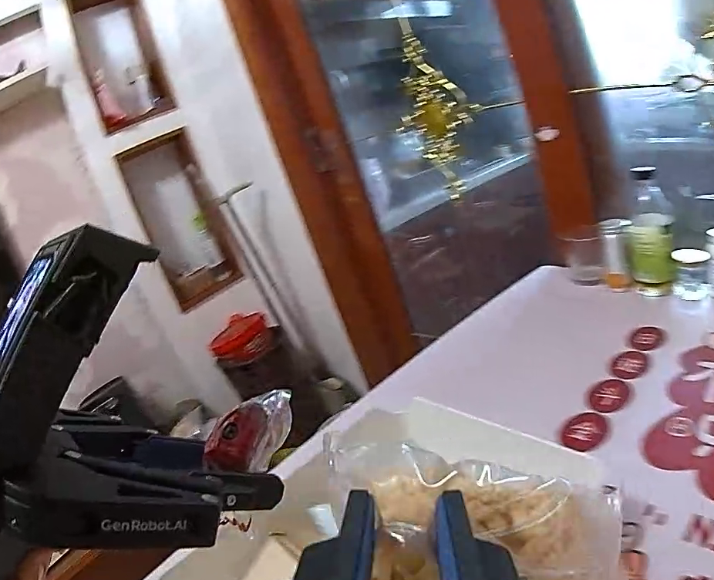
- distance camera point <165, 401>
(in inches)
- 64.5 in.
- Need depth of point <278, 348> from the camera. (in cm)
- 149.4 cm.
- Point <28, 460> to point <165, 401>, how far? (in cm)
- 167.4 cm.
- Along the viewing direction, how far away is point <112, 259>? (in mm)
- 141 mm.
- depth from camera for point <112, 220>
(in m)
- 1.464 m.
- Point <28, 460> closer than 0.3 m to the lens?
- Yep.
